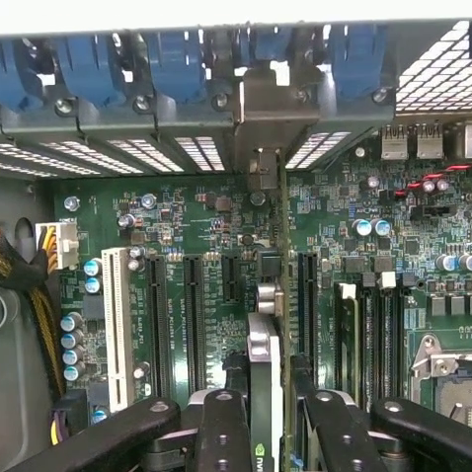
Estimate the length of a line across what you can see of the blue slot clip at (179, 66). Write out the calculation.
Real size: about 1.1 cm
Edges: (151, 70), (202, 64)
Size in the image = sqrt((202 - 151)^2 + (70 - 64)^2) = 51 px
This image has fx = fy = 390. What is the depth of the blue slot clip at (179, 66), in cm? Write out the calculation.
Distance from the camera = focal length * real size / size in the image = 390 * 1.1 / 51 = 8.4 cm
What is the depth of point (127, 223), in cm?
20.1
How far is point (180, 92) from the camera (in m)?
0.093
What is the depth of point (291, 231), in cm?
20.9
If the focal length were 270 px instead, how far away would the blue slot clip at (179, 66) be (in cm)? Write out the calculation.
Distance from the camera = focal length * real size / size in the image = 270 * 1.1 / 51 = 5.8 cm
